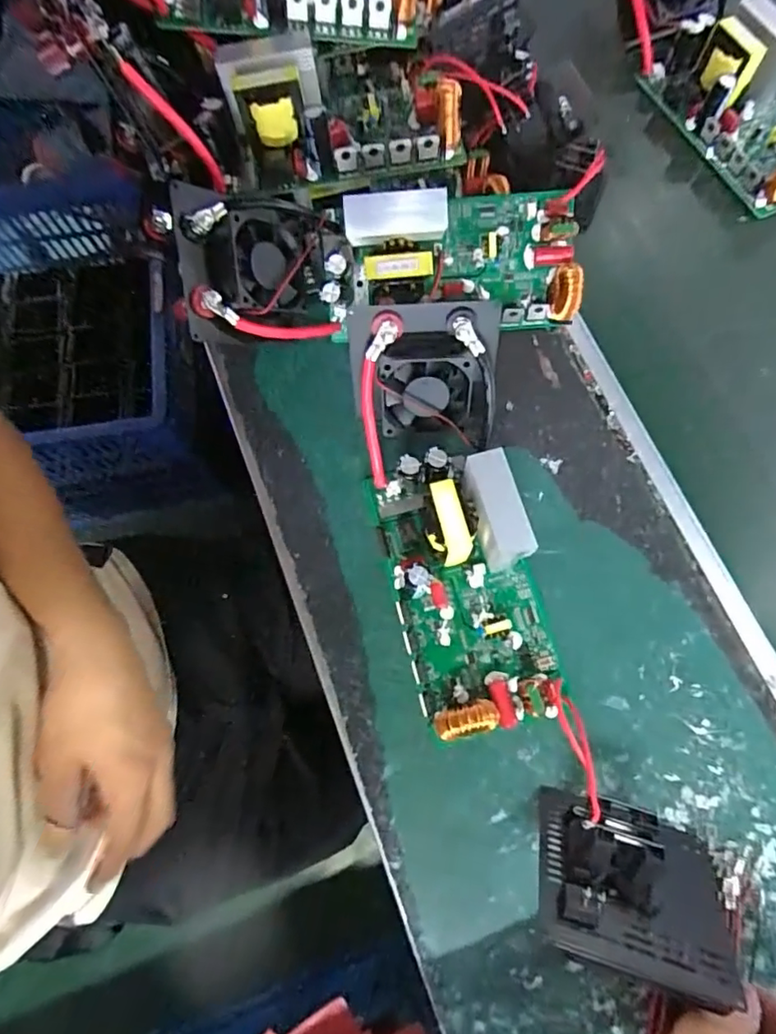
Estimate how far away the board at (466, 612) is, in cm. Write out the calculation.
Edges: (438, 448), (494, 730)
Real span ≈ 18.7 cm
Span in the image = √((494 - 438)² + (730 - 448)²) = 288 px
Focal length ≈ 560 px
Distance = focal length × real span / span in the image = 560 × 18.7 / 288 = 36.4 cm
